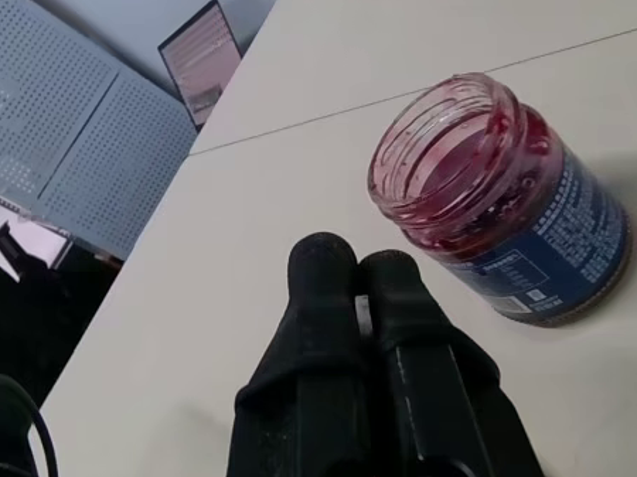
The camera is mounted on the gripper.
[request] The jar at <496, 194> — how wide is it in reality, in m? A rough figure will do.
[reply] Around 0.05 m, I'd say.
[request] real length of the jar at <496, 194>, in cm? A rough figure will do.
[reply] It's 9 cm long.
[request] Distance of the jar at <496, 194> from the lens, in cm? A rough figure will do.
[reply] Depth: 16 cm.
